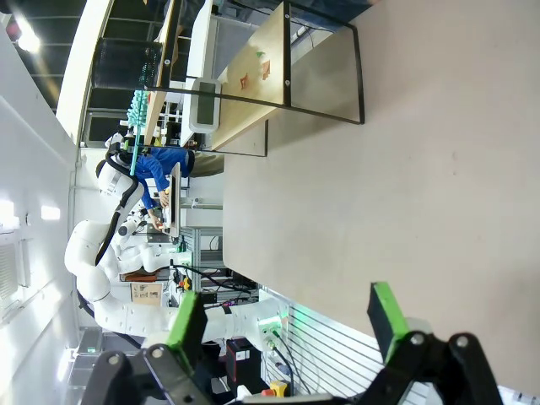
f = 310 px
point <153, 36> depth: 452 cm.
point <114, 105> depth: 480 cm.
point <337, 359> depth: 74 cm.
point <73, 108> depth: 412 cm.
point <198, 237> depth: 241 cm.
